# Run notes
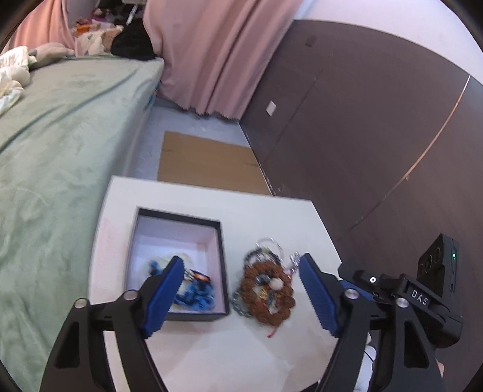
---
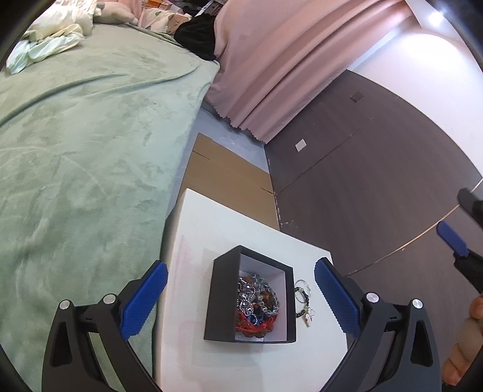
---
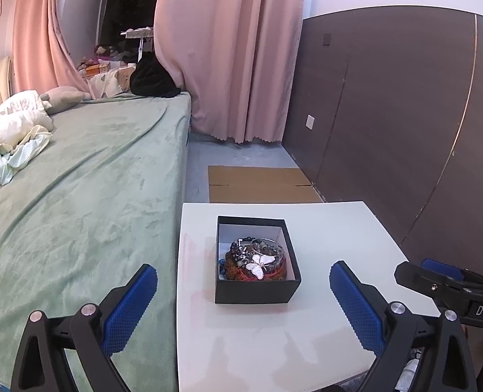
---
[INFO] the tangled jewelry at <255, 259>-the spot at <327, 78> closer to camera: the tangled jewelry at <255, 259>
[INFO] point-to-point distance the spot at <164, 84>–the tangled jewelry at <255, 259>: 1408 millimetres
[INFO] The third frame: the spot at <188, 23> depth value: 1149 millimetres
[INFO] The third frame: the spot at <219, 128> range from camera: 1741 millimetres
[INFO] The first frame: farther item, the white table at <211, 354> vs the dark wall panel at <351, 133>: the dark wall panel
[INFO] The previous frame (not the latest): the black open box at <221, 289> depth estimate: 203 millimetres
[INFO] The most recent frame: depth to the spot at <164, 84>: 1278 millimetres
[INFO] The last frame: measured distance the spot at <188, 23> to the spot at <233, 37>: 346 millimetres
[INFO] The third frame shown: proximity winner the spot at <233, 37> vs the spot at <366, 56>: the spot at <366, 56>
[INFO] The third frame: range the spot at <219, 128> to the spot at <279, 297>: 1646 millimetres
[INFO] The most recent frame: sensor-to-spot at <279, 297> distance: 266 millimetres
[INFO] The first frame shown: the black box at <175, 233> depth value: 239 millimetres
